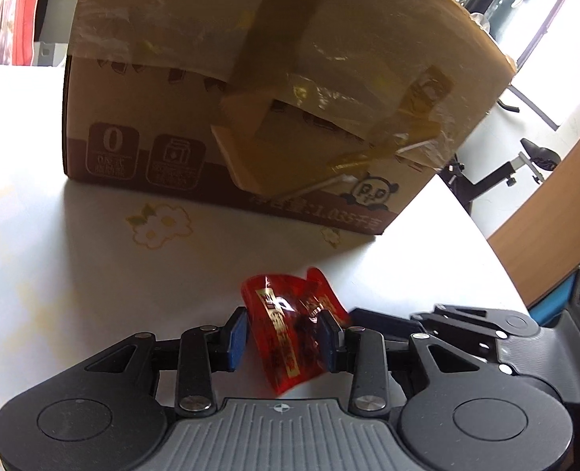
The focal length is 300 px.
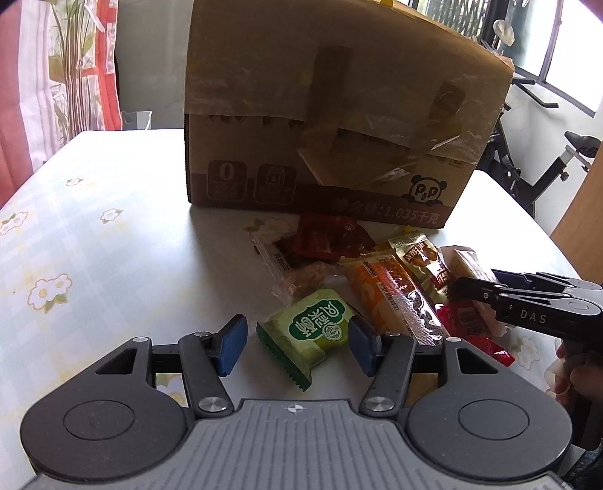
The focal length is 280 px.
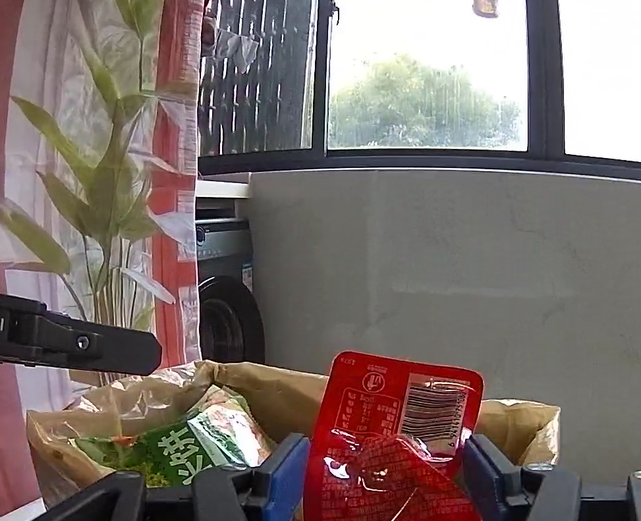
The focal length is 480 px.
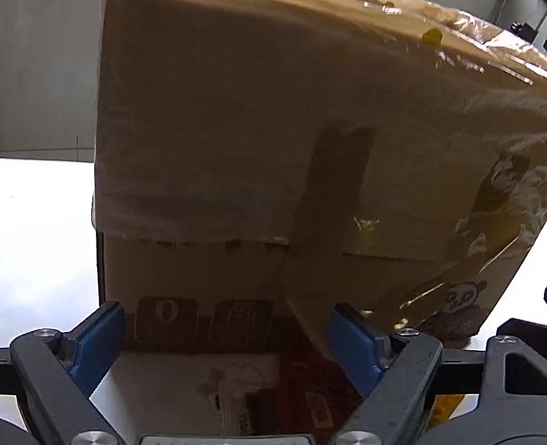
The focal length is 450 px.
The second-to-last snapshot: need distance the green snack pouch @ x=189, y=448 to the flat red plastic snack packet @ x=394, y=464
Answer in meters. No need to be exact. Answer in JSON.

{"value_m": 0.21}

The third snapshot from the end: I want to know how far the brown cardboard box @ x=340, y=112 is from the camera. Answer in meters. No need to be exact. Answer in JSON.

{"value_m": 0.20}

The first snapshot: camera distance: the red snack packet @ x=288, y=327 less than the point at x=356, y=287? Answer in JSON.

{"value": true}

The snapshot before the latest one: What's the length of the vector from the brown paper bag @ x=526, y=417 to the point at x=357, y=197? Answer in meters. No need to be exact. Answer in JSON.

{"value_m": 1.21}

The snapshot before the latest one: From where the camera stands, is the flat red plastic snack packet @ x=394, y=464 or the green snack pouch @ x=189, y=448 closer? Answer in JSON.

{"value": "flat red plastic snack packet"}

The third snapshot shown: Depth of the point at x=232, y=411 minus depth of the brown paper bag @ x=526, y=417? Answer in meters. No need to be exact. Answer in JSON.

{"value_m": 0.06}

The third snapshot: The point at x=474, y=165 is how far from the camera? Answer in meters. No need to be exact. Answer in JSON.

{"value_m": 1.42}

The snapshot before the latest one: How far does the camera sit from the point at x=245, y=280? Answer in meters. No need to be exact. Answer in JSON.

{"value_m": 1.49}

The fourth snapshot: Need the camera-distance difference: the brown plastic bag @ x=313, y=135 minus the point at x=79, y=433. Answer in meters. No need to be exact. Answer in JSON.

{"value_m": 0.14}

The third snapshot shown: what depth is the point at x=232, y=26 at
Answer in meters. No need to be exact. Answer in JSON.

{"value_m": 1.78}

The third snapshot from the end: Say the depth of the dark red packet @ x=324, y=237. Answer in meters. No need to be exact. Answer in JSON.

{"value_m": 0.25}

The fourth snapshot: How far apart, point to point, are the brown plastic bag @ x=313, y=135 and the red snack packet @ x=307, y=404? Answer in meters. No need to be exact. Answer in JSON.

{"value_m": 0.16}

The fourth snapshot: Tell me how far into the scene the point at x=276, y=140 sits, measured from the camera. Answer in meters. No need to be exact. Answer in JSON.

{"value_m": 0.20}

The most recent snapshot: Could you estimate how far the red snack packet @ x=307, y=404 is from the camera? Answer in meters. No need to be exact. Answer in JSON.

{"value_m": 0.25}

